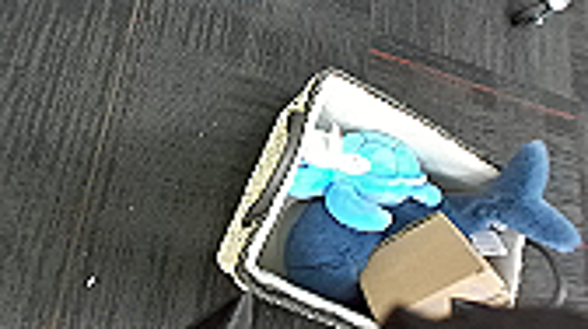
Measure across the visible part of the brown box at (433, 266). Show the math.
Real span ≈ 13.8 cm
Edge pixels: (361, 282), (481, 256)
Span in the image = √((481 - 361)² + (282 - 256)²) = 123 px
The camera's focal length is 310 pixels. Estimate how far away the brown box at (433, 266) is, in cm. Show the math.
Distance = focal length × real span / span in the image = 310 × 13.8 / 123 = 34.8 cm
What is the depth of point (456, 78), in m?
0.706
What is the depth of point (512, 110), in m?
0.750
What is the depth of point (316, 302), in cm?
34.5
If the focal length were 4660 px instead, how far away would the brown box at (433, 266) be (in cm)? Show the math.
Distance = focal length × real span / span in the image = 4660 × 13.8 / 123 = 522.8 cm
